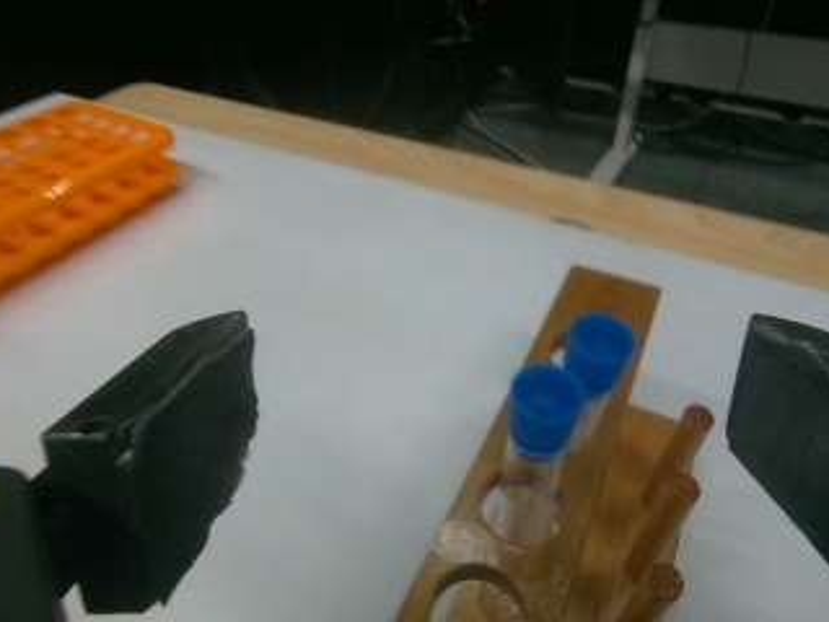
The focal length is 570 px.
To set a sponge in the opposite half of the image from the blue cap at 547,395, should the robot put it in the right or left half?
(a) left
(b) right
(a) left
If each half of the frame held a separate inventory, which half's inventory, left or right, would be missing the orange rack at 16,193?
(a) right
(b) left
(a) right
